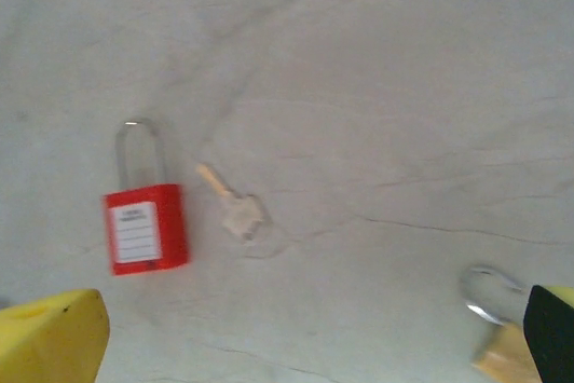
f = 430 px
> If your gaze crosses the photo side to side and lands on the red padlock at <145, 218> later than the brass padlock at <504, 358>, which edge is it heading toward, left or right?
left
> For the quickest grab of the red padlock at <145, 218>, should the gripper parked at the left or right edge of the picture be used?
left
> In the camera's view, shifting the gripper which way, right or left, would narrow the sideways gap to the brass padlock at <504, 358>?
right
